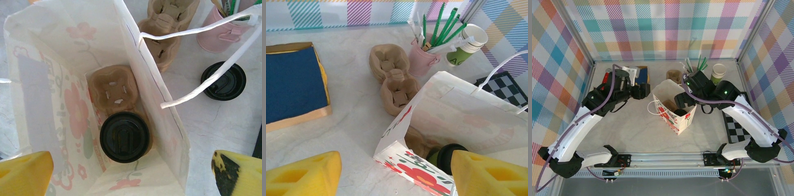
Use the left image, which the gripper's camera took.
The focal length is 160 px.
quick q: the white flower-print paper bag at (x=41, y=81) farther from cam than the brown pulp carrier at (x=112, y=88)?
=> No.
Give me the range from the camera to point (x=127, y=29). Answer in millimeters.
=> 174 mm.
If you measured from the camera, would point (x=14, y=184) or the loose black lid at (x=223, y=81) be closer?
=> Point (x=14, y=184).
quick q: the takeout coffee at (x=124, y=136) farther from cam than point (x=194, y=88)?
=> No.
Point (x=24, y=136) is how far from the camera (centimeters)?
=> 14.7 cm.
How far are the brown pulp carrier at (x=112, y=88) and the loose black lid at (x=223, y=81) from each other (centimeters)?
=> 26.8 cm.
